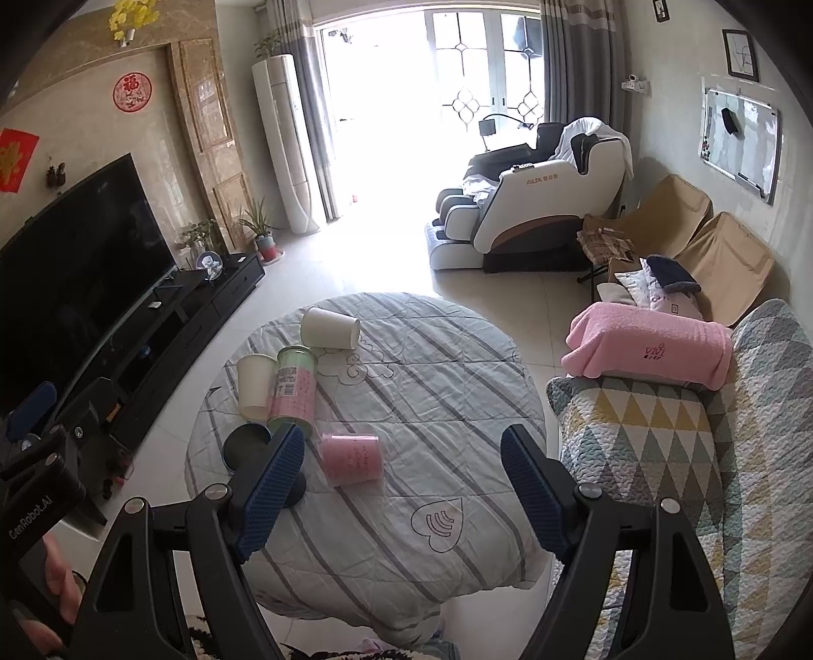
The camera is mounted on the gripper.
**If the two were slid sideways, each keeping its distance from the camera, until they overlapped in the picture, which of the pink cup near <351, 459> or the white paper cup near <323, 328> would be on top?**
the pink cup

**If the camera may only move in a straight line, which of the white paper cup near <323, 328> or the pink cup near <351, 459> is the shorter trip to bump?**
the pink cup

